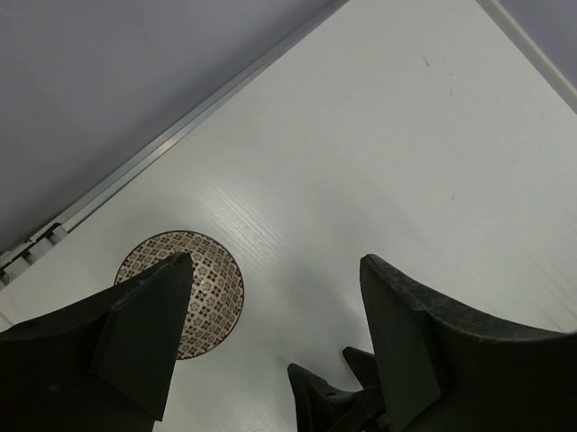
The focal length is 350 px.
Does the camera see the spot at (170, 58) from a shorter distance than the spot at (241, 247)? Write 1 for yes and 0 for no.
1
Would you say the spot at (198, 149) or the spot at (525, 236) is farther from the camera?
spot at (525, 236)
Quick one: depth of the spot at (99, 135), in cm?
34.4
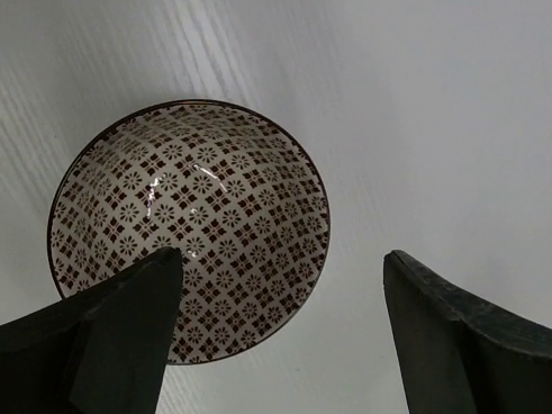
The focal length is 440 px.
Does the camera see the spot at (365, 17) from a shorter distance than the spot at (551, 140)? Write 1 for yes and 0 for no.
1
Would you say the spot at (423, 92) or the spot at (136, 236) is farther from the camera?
spot at (423, 92)
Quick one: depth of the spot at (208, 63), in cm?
22.3
